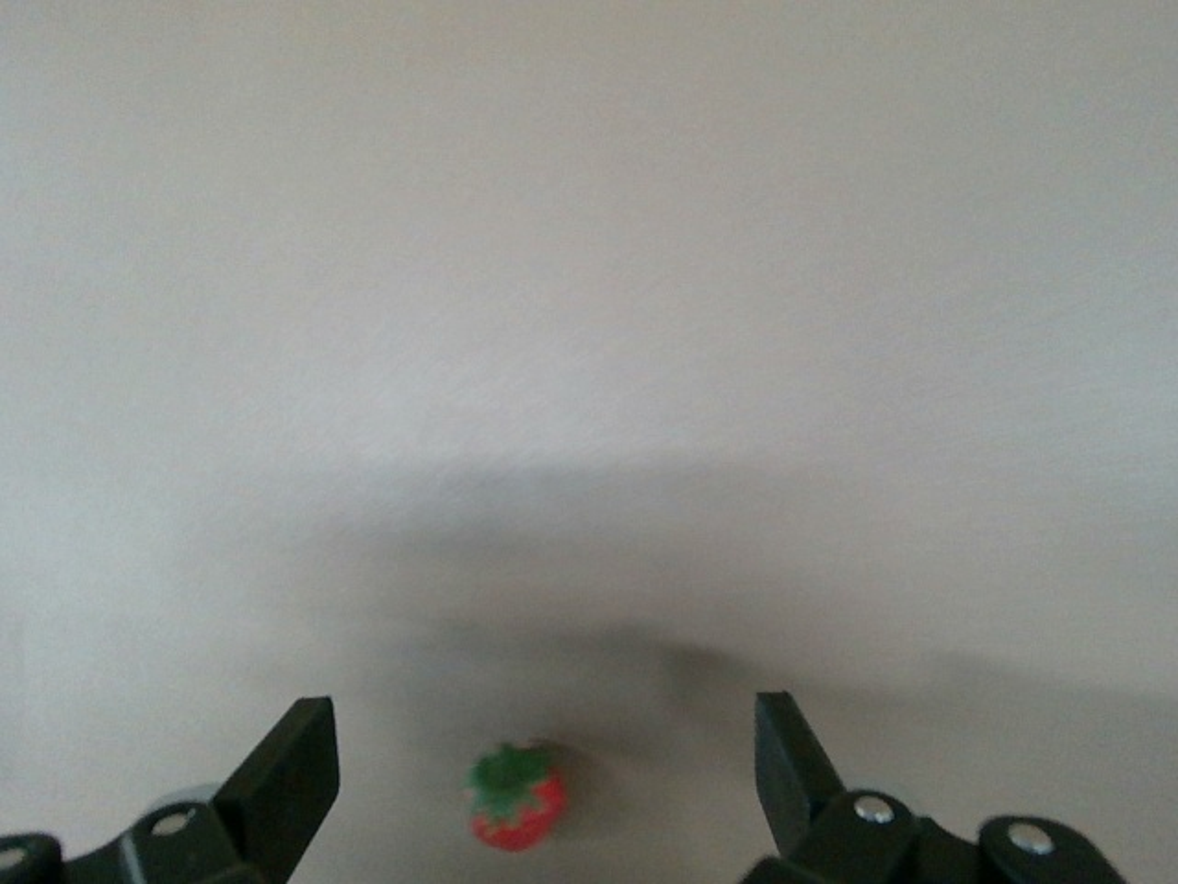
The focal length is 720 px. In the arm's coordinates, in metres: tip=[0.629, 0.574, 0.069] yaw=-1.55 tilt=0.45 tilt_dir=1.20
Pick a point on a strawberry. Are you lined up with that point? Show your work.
Strawberry: pixel (518, 787)
Spot straight below the gripper: (648, 640)
Offset right in the picture: about -0.042 m
Offset up in the picture: about -0.048 m
Picture right, in the arm's axes = (cos(yaw), sin(yaw)) = (cos(-1.55), sin(-1.55)) = (0.021, -1.000)
Picture up, in the arm's axes = (-sin(yaw), cos(yaw)) = (1.000, 0.021)
Move = offset right * picture right + offset up * picture up = -0.042 * (0.021, -1.000) + (-0.048) * (1.000, 0.021) = (-0.049, 0.041) m
Target = tip + move = (0.629, 0.574) + (-0.049, 0.041) = (0.580, 0.615) m
Length of the move = sqrt((-0.049)^2 + 0.041^2) = 0.064 m
Lined up (within 0.02 m)? 0.064 >= 0.02, so no
